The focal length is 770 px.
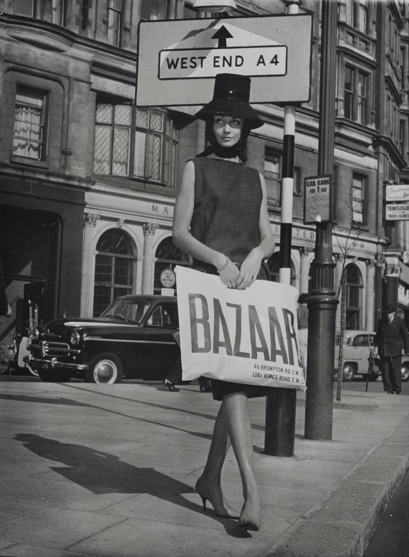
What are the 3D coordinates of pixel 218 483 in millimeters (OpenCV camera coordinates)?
(70, 1018, 3836)

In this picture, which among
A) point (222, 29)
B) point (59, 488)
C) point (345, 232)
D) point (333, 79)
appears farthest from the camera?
point (345, 232)

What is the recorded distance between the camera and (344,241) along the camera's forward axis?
3325 centimetres

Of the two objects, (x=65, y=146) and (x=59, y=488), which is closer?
(x=59, y=488)

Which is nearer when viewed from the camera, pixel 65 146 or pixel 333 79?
pixel 333 79

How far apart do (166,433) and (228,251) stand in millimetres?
3544

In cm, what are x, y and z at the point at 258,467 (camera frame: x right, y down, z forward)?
(38, 131, 537)

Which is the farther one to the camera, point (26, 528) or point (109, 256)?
point (109, 256)

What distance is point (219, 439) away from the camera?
150 inches

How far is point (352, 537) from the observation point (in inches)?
139

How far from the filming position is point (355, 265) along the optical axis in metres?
34.8

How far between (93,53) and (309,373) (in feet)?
63.9

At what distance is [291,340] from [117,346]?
10.9 meters

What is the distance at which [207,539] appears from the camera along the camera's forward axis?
3.38m

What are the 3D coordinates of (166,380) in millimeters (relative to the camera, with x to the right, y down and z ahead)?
(-600, 1619, 12250)

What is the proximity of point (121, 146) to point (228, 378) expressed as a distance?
22.3 m

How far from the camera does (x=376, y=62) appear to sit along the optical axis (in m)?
35.8

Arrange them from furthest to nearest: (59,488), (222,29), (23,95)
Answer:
(23,95), (222,29), (59,488)

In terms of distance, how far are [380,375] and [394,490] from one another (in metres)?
19.9

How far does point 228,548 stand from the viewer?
10.7 feet

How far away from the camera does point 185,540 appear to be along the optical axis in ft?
11.1

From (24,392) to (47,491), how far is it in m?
6.45

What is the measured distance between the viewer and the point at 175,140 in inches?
1068
